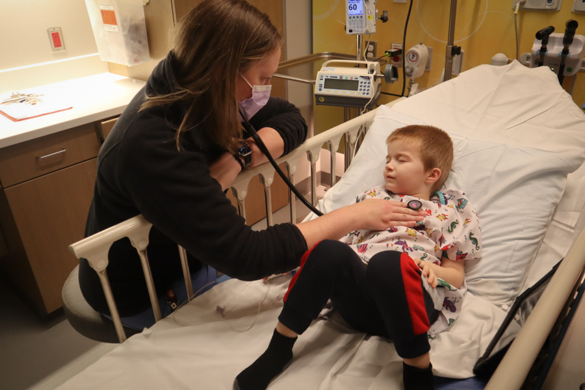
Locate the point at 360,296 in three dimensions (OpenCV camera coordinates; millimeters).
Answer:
(161, 240, 1029)

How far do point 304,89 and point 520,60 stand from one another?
128cm

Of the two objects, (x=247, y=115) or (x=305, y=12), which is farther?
(x=305, y=12)

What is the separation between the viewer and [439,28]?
2.12m

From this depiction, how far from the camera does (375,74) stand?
5.69 ft

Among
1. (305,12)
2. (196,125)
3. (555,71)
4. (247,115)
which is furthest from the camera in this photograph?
(305,12)

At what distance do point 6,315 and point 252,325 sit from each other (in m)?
1.52

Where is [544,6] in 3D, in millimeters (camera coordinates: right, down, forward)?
(1039, -777, 1787)

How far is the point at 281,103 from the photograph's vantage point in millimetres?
1362

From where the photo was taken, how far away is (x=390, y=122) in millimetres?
1573

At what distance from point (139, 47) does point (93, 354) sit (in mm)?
1365

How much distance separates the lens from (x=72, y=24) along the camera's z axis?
7.20ft

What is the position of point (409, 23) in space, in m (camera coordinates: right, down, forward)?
(0.60, -0.87, 2.21)

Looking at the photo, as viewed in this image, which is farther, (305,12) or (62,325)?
(305,12)

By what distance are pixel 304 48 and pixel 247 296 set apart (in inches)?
75.1

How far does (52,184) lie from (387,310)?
57.6 inches

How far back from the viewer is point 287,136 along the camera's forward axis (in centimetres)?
128

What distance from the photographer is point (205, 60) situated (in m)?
0.90

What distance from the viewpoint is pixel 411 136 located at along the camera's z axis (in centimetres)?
135

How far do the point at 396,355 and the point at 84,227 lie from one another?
151 centimetres

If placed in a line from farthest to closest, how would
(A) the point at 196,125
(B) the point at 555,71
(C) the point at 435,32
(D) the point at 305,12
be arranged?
(D) the point at 305,12 > (C) the point at 435,32 > (B) the point at 555,71 > (A) the point at 196,125

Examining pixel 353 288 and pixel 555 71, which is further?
pixel 555 71

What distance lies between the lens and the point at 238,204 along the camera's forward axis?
4.34ft
